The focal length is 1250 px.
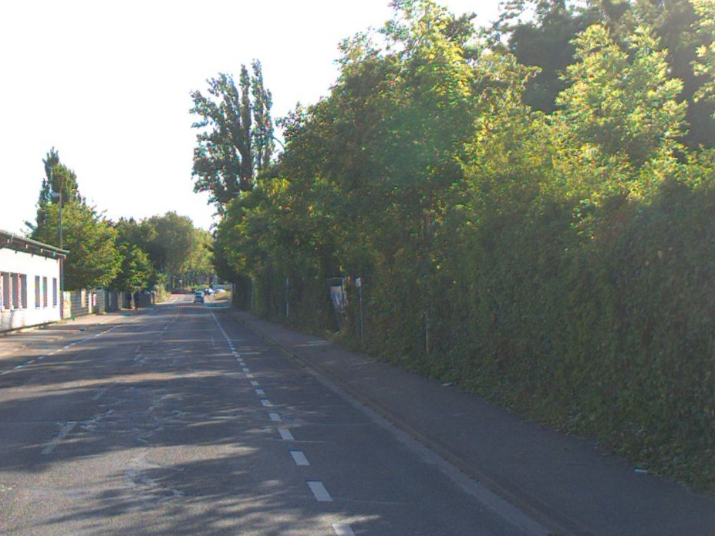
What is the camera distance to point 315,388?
19998 mm

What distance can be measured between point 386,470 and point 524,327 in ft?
21.0

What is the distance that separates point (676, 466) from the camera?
10.9m

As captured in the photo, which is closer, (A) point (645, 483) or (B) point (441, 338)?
(A) point (645, 483)

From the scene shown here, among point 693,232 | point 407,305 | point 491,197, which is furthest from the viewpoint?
point 407,305

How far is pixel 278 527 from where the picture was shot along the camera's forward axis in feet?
26.7

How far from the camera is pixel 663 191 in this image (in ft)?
37.8

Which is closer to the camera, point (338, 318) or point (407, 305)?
point (407, 305)

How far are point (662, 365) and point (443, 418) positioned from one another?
365 cm

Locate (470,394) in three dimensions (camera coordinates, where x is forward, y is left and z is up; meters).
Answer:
(17.87, -1.57, -1.71)

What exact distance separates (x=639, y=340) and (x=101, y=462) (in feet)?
17.4

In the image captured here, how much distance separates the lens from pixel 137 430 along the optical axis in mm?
13379

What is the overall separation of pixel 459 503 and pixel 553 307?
6.31 metres

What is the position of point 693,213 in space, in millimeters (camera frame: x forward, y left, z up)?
(10957, -2826, 440)

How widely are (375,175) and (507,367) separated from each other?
620 centimetres

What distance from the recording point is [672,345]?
11566 millimetres

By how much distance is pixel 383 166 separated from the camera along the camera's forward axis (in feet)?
76.4

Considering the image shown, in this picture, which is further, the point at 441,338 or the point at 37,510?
the point at 441,338

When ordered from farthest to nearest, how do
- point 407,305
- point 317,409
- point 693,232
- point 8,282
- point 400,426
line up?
point 8,282 → point 407,305 → point 317,409 → point 400,426 → point 693,232

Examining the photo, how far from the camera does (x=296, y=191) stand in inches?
1367

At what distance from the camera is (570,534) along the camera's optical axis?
27.3ft

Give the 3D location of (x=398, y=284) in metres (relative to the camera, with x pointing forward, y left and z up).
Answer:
(26.77, -0.85, -0.34)

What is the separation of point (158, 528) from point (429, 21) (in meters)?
15.1
